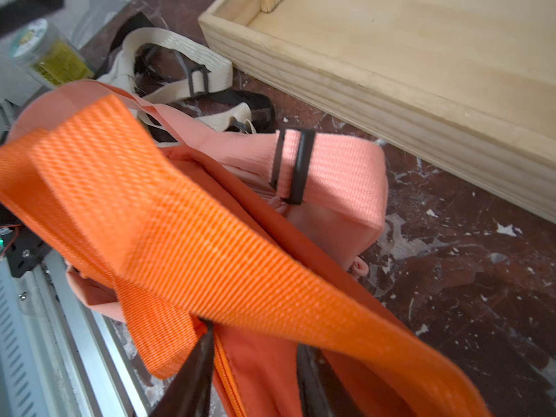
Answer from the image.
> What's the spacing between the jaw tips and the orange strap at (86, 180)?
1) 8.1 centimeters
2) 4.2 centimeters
1)
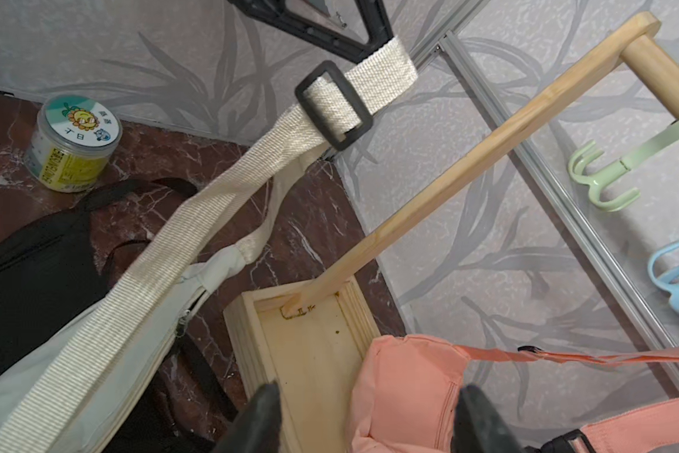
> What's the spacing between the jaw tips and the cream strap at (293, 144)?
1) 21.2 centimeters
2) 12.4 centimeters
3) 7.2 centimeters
2)
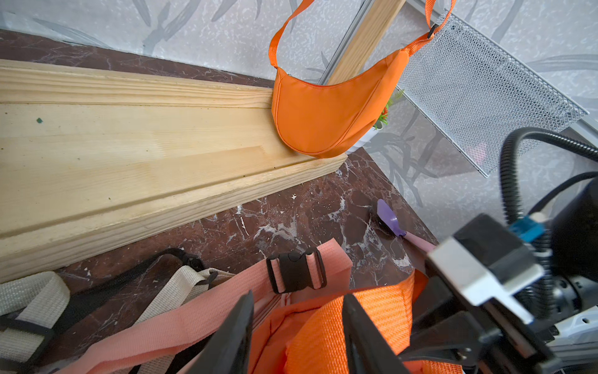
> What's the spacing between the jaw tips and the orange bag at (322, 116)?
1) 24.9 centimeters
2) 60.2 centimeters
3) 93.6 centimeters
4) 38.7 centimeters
4)
